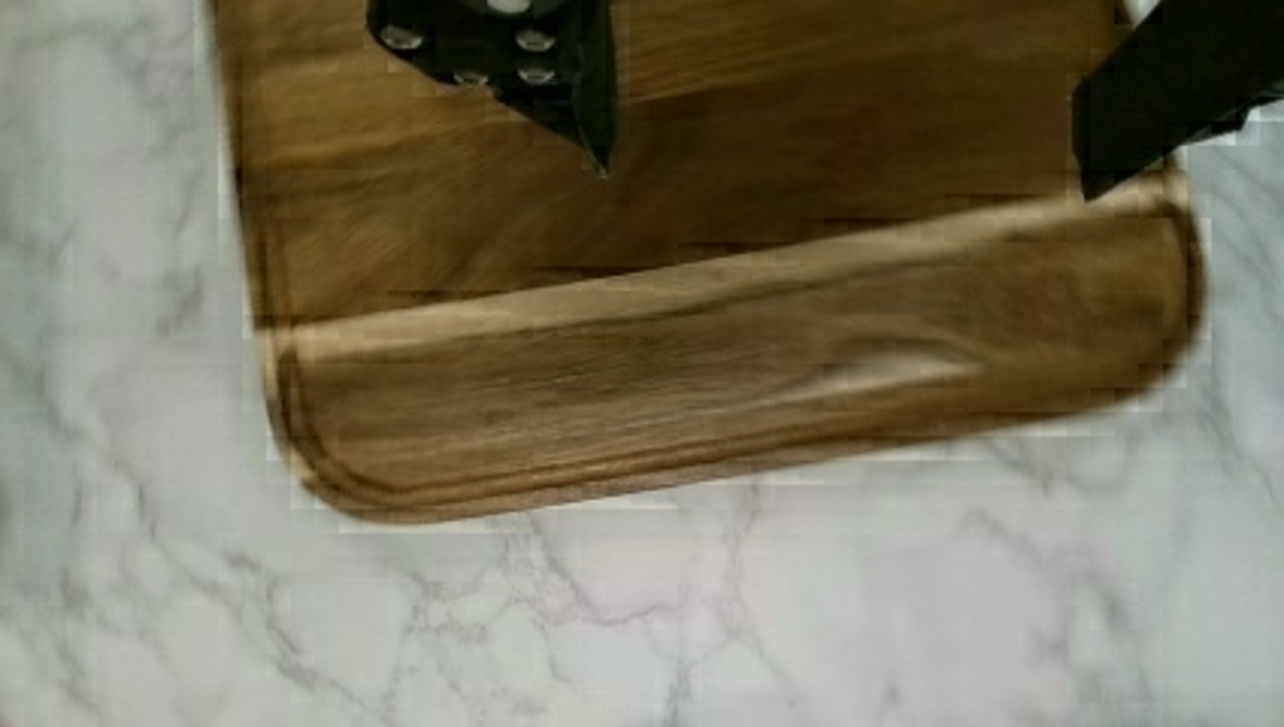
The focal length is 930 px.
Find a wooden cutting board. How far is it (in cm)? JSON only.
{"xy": [728, 377], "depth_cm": 38.0}
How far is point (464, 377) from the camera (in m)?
0.381
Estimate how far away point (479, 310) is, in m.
0.384
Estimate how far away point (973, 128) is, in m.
0.392
